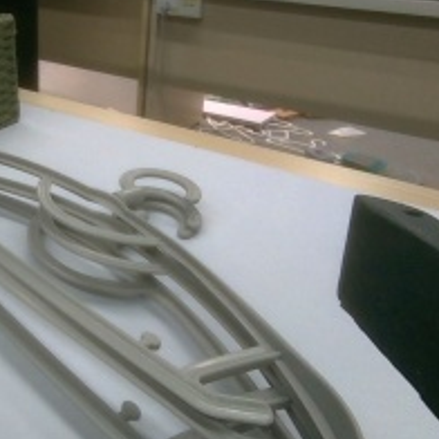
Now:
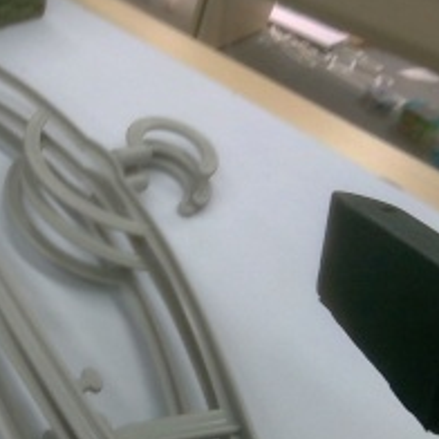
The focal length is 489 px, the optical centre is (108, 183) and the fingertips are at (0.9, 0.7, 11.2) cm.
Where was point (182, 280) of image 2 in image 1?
[201, 269]
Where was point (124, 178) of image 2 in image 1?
[128, 210]
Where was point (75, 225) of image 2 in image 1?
[95, 252]
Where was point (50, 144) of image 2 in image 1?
[59, 201]
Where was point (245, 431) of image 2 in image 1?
[286, 354]
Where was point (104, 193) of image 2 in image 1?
[114, 226]
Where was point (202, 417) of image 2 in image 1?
[247, 352]
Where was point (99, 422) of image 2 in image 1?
[165, 364]
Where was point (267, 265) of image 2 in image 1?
[268, 261]
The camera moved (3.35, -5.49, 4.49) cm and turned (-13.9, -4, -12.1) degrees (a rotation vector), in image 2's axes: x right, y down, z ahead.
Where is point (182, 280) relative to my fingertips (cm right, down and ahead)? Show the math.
Same point in image 1: (201, 269)
Lens distortion: small
With the camera's turn undone = (201, 269) rotated by (13.9, 4, 12.1) degrees = (227, 172)
Shift in y = 172 - 280 = -108 px
Pixels from centre = 172 - 183 = -11 px
Depth = (focal length * move down - pixels from centre * move ahead) / shift = (489 * (-5.49) - (-11) * 4.49) / (-108) = (-2684.61 - (-49.39)) / (-108) = -2635.22 / (-108) = 24.4 cm
Right of the camera = (x - centre x) * depth / focal length = (182 - 108) * 24.4 / 489 = 3.7 cm
Down from the camera = (y - centre y) * depth / focal length = (280 - 183) * 24.4 / 489 = 4.8 cm
From the fingertips = (right, down, depth) - fingertips = (3.7, 4.8, 24.4) - (0.9, 0.7, 11.2) = (2.8, 4.1, 13.2) cm
Between the fingers? no
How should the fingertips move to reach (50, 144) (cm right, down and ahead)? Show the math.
Same point in image 1: (59, 201)
Lens distortion: small
With the camera's turn undone = (59, 201) rotated by (13.9, 4, 12.1) degrees = (102, 75)
Shift in y = 75 - 144 = -69 px
Pixels from centre = 75 - 183 = -108 px
Depth = (focal length * move down - pixels from centre * move ahead) / shift = (489 * (-5.49) - (-108) * 4.49) / (-69) = (-2684.61 - (-484.92)) / (-69) = -2199.69 / (-69) = 31.9 cm
Right of the camera = (x - centre x) * depth / focal length = (50 - 108) * 31.9 / 489 = -3.8 cm
Down from the camera = (y - centre y) * depth / focal length = (144 - 183) * 31.9 / 489 = -2.5 cm
From the fingertips = (right, down, depth) - fingertips = (-3.8, -2.5, 31.9) - (0.9, 0.7, 11.2) = (-4.7, -3.2, 20.7) cm
Between the fingers? no
